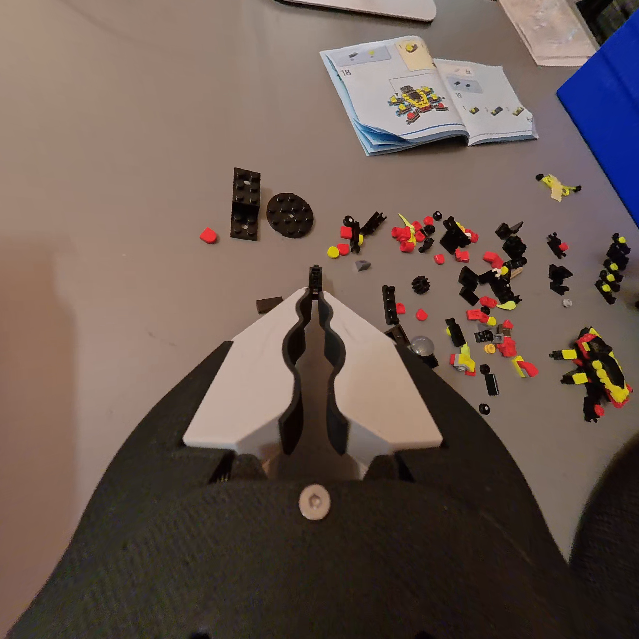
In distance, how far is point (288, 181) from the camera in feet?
0.620

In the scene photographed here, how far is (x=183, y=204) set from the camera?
6.28 inches

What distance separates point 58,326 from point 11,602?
0.350ft

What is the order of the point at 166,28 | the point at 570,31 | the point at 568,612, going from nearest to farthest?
the point at 568,612 < the point at 166,28 < the point at 570,31

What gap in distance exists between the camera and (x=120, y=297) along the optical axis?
0.137 metres

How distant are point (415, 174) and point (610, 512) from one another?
31.0 centimetres

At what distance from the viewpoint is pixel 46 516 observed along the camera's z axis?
110 mm

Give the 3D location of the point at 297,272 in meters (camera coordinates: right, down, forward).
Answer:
(-0.015, -0.031, 0.175)

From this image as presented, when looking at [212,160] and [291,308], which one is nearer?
[291,308]

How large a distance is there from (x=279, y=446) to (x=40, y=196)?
0.570 ft

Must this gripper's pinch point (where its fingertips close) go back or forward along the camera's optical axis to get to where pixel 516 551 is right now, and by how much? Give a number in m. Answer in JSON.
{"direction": "back", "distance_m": 0.108}

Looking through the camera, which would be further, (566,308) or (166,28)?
(566,308)

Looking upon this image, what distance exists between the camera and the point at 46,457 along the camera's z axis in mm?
114

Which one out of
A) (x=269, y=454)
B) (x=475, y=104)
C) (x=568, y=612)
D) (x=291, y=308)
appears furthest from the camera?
(x=475, y=104)

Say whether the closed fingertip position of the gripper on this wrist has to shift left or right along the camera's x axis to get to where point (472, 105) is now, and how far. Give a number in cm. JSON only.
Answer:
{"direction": "right", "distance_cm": 16.2}

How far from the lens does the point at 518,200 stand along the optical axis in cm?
28.1

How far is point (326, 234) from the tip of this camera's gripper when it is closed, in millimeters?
60

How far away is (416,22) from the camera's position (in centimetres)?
29.4

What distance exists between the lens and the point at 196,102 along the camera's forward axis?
0.584ft

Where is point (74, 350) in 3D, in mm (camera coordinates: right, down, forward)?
(-115, 14, 126)

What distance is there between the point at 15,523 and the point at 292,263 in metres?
0.171

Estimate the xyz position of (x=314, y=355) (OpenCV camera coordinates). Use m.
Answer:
(-0.003, 0.022, 0.166)

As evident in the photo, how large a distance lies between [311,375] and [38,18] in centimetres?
26.0

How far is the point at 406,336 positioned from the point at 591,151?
43.6cm

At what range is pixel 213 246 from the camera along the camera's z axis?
16.0cm

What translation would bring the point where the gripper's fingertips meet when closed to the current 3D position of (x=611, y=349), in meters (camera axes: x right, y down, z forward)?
(0.254, 0.040, 0.080)

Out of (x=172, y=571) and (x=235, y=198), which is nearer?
(x=172, y=571)
